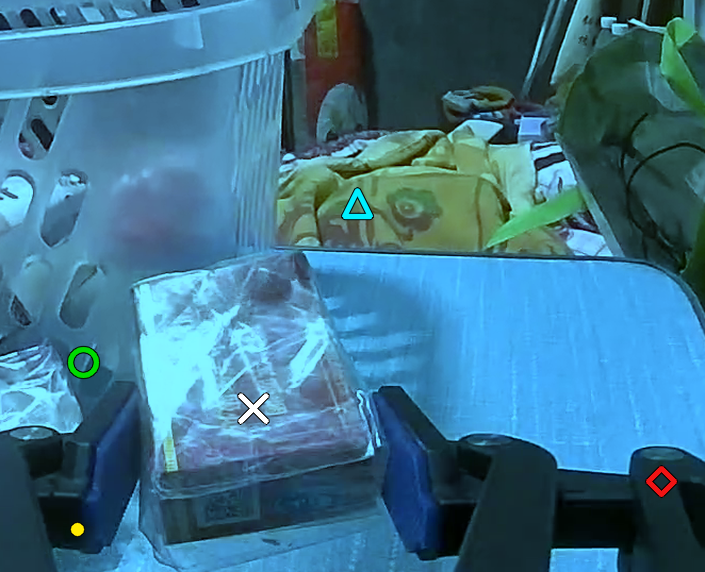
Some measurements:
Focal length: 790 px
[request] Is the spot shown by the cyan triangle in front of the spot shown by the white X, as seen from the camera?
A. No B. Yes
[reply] A
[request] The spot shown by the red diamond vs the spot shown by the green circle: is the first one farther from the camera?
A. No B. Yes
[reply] A
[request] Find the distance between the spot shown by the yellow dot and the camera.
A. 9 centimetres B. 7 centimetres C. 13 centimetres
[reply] A
